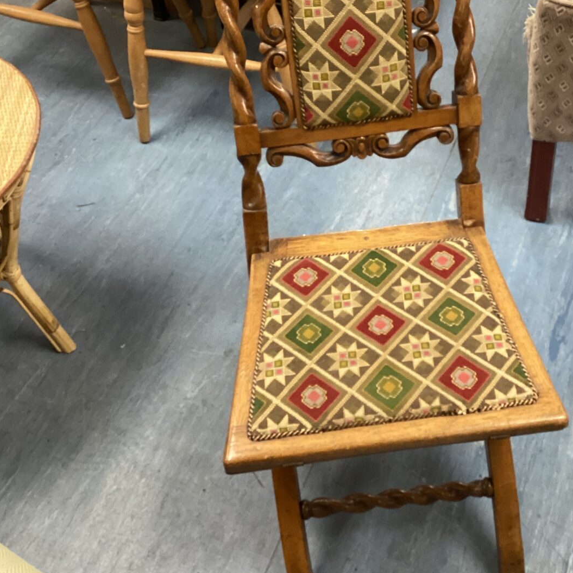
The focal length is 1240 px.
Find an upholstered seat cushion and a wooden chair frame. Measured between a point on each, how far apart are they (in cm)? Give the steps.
Upholstered seat cushion: at (381, 341), depth: about 163.6 cm
Wooden chair frame: at (364, 142), depth: about 173.7 cm
Difference across the image: about 27.1 cm
Depth difference = 173.7 - 163.6 = 10.1 cm
Straight-line distance = sqrt(difference across the image^2 + depth difference^2) = sqrt(27.1^2 + 10.1^2) = 28.9 cm
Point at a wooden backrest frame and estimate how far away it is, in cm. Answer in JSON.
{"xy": [272, 37], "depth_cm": 167.0}
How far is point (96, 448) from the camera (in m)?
1.96
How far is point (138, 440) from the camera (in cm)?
197.1
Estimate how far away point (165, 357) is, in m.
2.10
